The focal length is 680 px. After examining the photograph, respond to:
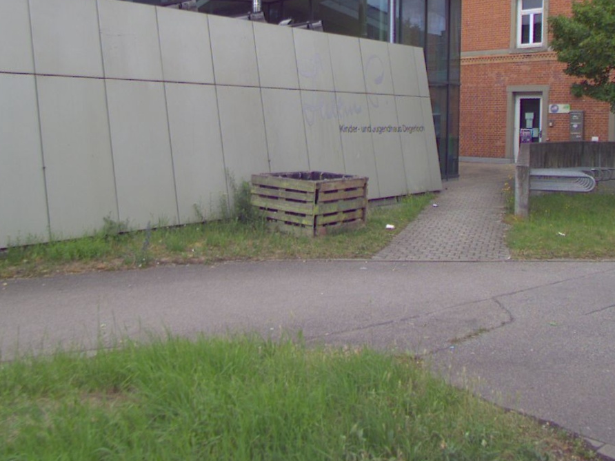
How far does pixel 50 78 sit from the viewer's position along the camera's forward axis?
26.9 feet

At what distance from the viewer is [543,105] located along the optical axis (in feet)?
79.4

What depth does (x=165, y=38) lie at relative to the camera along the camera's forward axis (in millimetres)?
9614

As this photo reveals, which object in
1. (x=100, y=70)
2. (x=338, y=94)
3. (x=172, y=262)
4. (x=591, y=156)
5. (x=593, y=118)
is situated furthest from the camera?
(x=593, y=118)

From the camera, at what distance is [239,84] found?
10681mm

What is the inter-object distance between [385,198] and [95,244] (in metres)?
6.65

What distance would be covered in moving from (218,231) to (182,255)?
3.49ft

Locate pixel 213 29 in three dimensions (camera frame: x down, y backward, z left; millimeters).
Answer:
(-3000, -10324, 1473)

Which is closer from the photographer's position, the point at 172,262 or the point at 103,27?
the point at 172,262

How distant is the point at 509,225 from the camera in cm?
1143

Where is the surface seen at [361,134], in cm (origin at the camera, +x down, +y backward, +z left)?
(-176, -1308, -101)

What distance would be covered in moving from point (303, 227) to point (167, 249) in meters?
2.29

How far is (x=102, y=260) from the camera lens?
7738mm

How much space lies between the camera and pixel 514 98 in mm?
24702

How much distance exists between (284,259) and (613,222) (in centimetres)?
704

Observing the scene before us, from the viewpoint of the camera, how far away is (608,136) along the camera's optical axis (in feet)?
75.1

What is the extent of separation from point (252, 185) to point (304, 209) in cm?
104

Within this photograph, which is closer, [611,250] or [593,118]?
[611,250]

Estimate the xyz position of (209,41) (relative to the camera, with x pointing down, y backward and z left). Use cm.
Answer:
(-280, -1028, 152)

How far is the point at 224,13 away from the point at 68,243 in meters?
4.60

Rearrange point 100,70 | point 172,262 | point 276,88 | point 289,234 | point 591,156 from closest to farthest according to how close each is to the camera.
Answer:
point 172,262 < point 100,70 < point 289,234 < point 276,88 < point 591,156

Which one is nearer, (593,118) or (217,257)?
(217,257)

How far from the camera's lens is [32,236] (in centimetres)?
789
